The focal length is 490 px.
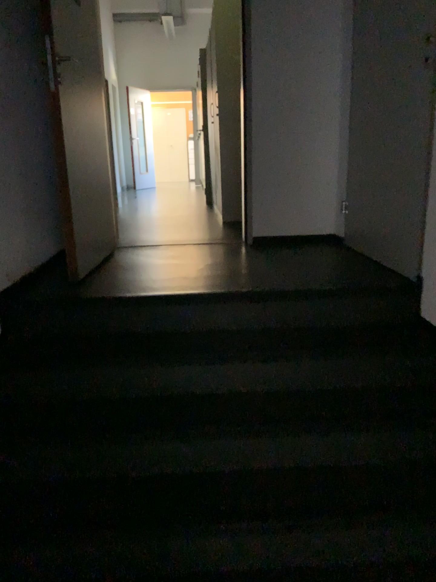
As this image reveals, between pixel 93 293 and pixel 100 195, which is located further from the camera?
pixel 100 195

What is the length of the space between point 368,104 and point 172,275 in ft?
4.64

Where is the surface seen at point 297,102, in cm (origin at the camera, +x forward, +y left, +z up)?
(314, -52, 117)

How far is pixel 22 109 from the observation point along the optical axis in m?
2.42

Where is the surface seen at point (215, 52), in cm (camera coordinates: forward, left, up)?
(450, 1, 214)

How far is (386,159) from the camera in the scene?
243cm

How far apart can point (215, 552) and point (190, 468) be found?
1.00ft

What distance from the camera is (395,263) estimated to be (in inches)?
93.3

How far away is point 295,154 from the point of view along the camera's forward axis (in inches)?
127

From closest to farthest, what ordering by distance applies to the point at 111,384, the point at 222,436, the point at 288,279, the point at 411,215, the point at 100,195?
the point at 222,436
the point at 111,384
the point at 411,215
the point at 288,279
the point at 100,195

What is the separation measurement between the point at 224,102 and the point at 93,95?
2168mm

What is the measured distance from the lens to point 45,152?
9.12 feet

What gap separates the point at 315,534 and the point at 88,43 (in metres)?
2.37

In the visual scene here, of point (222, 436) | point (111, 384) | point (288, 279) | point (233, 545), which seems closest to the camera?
point (233, 545)

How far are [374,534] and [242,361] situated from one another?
0.76 metres

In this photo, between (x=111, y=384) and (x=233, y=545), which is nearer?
(x=233, y=545)

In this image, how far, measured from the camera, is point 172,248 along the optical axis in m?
3.23

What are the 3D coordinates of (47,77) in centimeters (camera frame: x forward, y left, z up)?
(285, 99, 121)

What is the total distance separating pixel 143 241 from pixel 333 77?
166cm

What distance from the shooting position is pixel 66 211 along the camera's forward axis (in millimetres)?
2715

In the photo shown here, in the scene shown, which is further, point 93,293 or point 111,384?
point 93,293

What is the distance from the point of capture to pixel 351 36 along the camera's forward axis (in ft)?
9.59

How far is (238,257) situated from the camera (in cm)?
291
